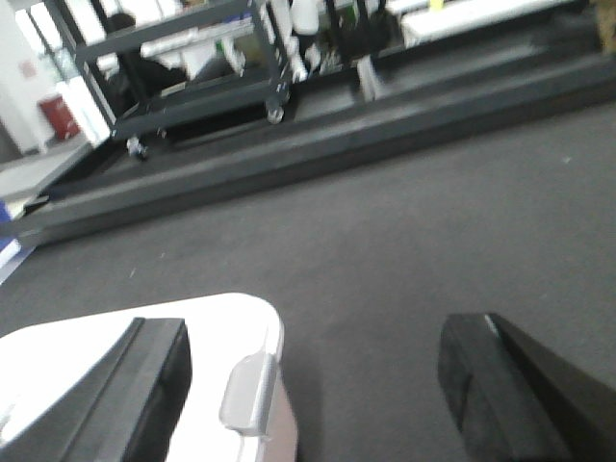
- What distance is point (x=361, y=261) from the camera at? Give it in mm.
- 723 millimeters
- Looking at this photo, what's the depth of point (x=148, y=222)? Give it in mm.
- 1120 millimeters
- How far does point (x=89, y=191) lie from the point of view of this shot? Give it in mm.
- 1268 millimeters
- Quick one: how much further out is point (x=33, y=294) than point (x=48, y=338)? Give it in mm.
- 493 millimeters
- Find the depth of point (x=304, y=383). Give it in mm.
- 555 millimeters
